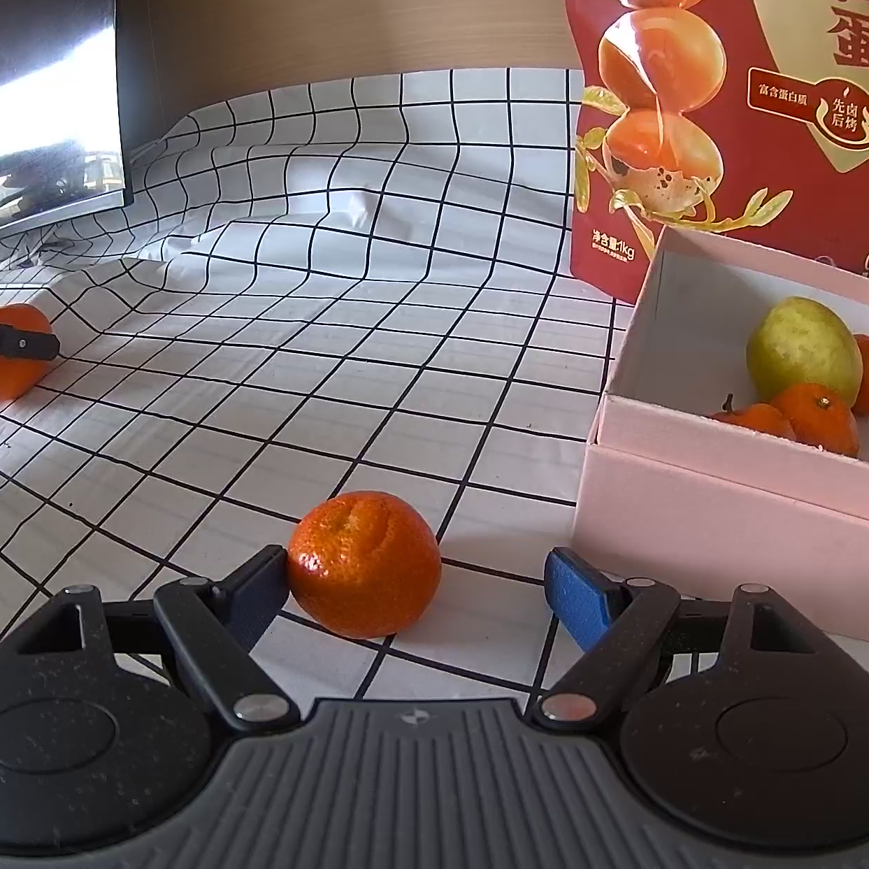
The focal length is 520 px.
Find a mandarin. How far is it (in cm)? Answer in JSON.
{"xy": [364, 562], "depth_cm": 12.2}
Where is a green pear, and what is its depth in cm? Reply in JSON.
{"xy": [802, 347], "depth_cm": 18.2}
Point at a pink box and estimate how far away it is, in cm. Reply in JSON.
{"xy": [759, 512], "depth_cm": 12.1}
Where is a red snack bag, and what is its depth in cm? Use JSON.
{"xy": [752, 115], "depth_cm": 20.3}
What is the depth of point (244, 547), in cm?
18.7
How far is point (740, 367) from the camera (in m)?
0.249
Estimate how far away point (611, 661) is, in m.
0.065
